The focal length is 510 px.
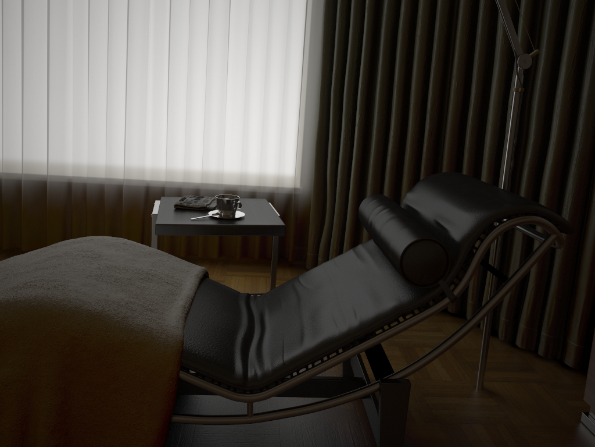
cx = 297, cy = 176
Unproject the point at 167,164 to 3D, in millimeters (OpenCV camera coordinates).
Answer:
(-755, -74, 2969)

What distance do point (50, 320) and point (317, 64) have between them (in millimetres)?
2134

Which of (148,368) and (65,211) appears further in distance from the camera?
(65,211)

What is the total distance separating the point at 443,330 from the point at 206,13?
2078 millimetres

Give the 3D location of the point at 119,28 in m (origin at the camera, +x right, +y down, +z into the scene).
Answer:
(-0.99, -0.83, 2.86)

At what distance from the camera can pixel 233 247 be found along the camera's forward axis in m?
3.12

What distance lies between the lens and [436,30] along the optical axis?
241 cm

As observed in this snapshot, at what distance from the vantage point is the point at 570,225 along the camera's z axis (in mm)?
1275

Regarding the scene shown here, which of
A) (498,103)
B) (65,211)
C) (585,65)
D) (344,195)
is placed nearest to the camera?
(585,65)

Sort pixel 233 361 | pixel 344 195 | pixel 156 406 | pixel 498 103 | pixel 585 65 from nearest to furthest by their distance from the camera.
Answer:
pixel 156 406, pixel 233 361, pixel 585 65, pixel 498 103, pixel 344 195

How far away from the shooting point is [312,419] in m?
1.65

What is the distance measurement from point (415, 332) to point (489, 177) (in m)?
0.78

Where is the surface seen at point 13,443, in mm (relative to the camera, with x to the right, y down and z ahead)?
(-653, 612, 1181)

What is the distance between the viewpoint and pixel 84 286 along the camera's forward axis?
132 centimetres

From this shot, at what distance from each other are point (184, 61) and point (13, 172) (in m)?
1.17

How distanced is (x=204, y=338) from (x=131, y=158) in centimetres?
181

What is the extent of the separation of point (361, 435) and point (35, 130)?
2.39 metres

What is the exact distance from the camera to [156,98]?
2.92 m

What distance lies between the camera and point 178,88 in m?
2.93

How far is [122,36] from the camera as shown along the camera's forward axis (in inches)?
113

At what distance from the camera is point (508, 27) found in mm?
1687

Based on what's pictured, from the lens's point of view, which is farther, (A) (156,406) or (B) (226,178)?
(B) (226,178)

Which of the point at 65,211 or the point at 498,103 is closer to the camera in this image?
the point at 498,103
